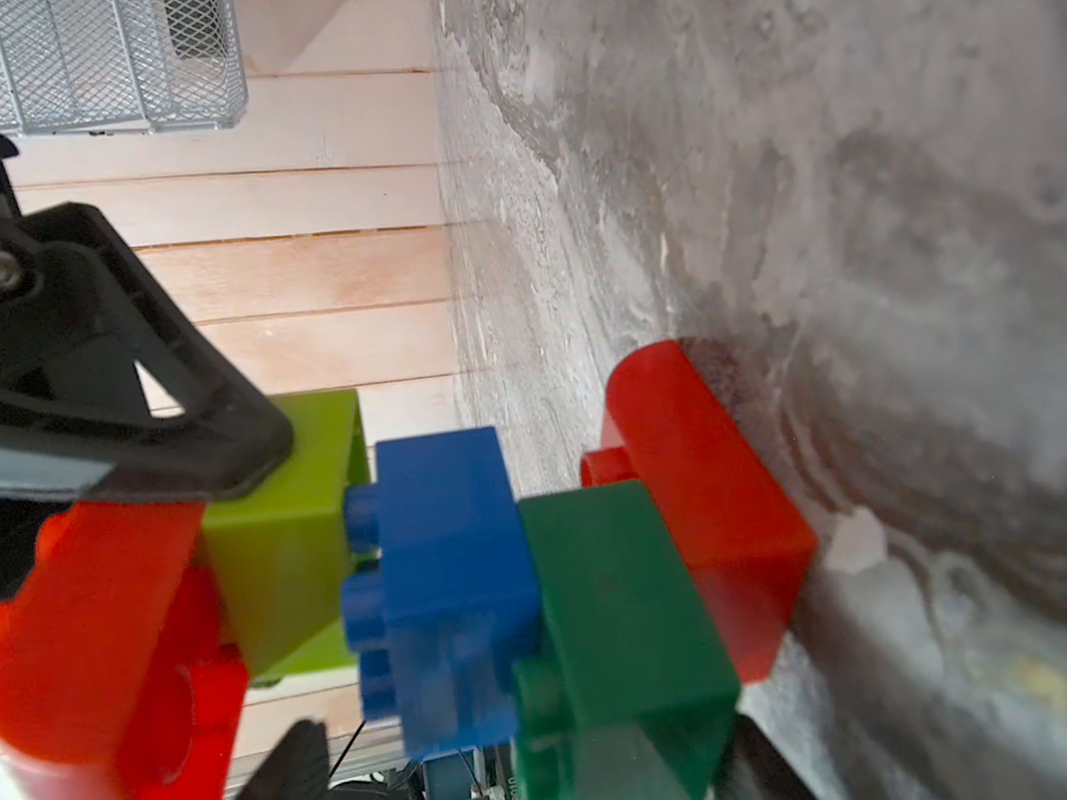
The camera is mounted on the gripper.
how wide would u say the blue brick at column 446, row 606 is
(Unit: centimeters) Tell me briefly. Close to 2.3 cm.
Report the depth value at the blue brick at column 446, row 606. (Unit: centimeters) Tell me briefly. It's 7.6 cm away.
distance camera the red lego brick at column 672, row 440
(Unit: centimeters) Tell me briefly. I'd estimate 10.3 cm.
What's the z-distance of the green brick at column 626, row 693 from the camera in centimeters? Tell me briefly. Maybe 7.2 cm.
